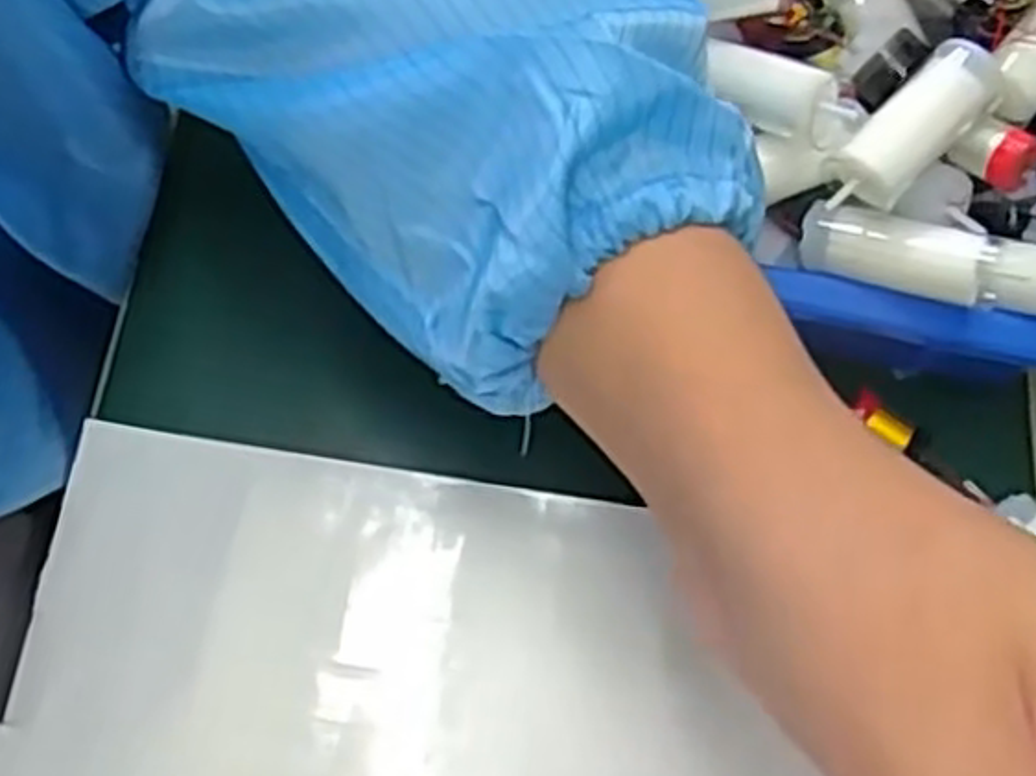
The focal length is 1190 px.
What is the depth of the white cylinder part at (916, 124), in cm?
32.3
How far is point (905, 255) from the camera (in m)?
0.321
